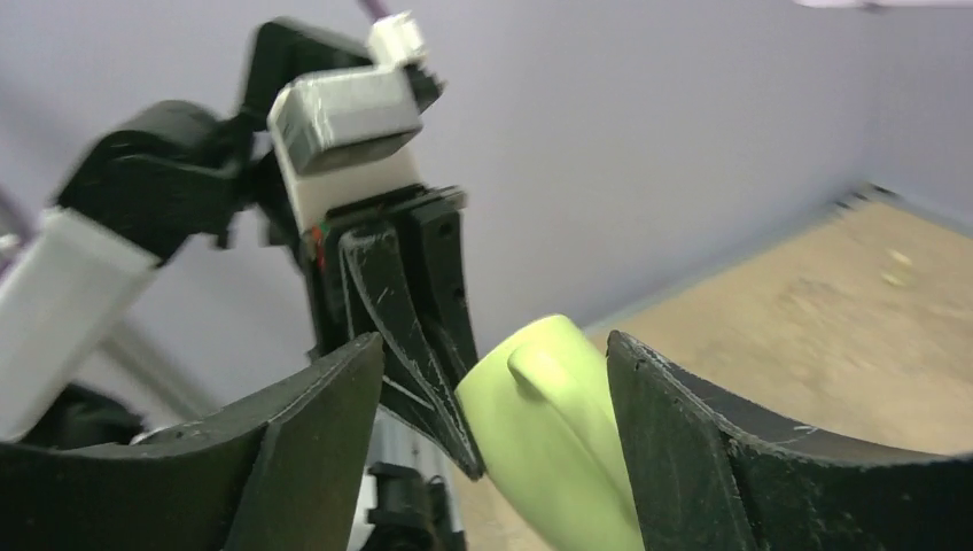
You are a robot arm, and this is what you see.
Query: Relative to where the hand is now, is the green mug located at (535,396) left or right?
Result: right
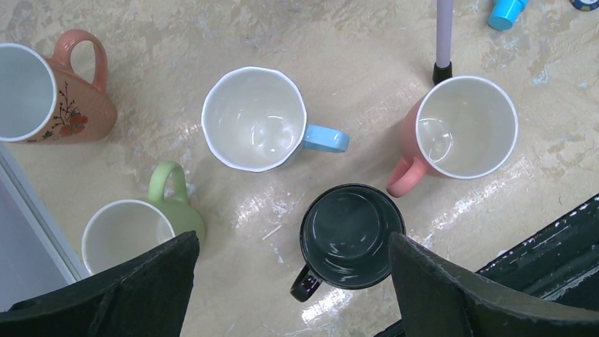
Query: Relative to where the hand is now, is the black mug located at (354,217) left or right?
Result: right
